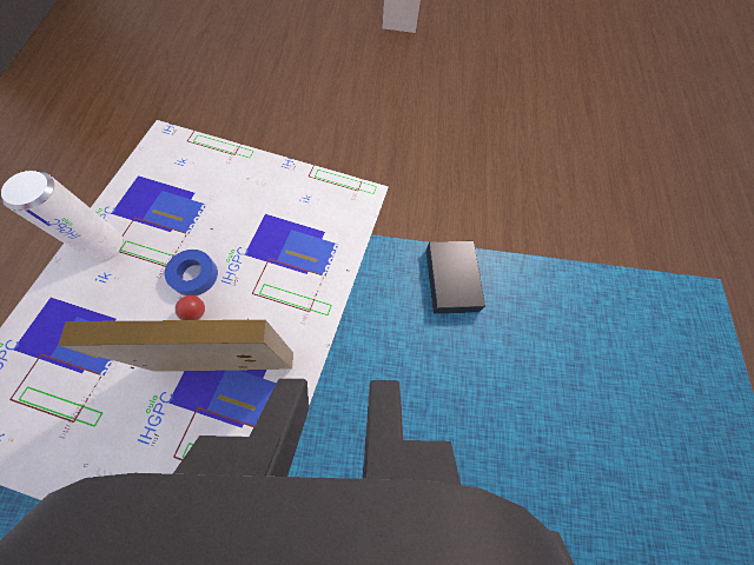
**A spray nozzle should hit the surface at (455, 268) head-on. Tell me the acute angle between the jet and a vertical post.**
0°

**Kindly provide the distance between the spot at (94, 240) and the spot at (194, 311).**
16.5 cm

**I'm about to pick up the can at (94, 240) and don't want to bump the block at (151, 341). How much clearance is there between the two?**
16.4 cm

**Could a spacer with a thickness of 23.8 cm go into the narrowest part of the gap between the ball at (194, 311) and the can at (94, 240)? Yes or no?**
no

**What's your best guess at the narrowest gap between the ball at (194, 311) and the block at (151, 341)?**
3.9 cm

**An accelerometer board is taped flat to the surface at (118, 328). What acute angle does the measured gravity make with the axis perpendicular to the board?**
0°

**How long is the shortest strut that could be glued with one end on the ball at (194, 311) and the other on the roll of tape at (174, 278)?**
0.7 cm

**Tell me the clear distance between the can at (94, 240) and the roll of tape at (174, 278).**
8.3 cm

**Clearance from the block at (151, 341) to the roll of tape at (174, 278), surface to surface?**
8.0 cm

